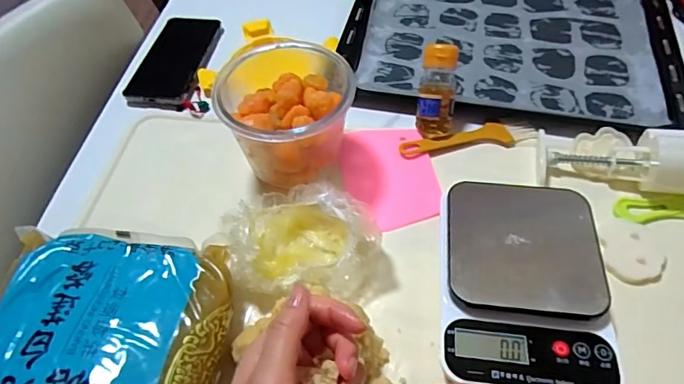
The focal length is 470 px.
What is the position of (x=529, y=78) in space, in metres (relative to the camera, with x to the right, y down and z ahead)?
(0.222, -0.134, 0.565)

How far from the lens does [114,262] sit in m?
0.382

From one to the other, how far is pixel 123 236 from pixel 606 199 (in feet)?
1.471

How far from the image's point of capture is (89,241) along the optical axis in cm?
40.5

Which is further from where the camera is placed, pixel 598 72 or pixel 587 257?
pixel 598 72

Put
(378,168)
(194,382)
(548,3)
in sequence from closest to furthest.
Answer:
(194,382) → (378,168) → (548,3)

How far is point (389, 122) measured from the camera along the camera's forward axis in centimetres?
53.5

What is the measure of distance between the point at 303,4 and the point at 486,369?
60.7 cm

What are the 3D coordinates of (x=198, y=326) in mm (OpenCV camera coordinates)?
(-107, 100, 351)

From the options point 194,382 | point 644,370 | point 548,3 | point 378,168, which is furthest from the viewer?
point 548,3

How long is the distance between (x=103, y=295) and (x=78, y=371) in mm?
59

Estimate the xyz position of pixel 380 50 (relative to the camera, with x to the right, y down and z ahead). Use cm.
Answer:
(4.8, -17.9, 60.2)

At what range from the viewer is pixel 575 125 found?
0.503m

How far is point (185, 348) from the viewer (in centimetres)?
33.7

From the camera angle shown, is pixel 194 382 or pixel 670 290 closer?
pixel 194 382

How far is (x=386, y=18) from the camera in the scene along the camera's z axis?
635 mm

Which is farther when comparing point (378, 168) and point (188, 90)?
point (188, 90)

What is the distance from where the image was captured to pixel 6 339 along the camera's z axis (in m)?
0.350

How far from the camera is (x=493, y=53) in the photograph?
599 mm

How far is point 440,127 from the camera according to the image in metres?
0.499

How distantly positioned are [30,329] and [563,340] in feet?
1.310

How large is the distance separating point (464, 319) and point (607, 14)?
1.634 feet

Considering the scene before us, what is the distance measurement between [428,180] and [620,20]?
1.217ft
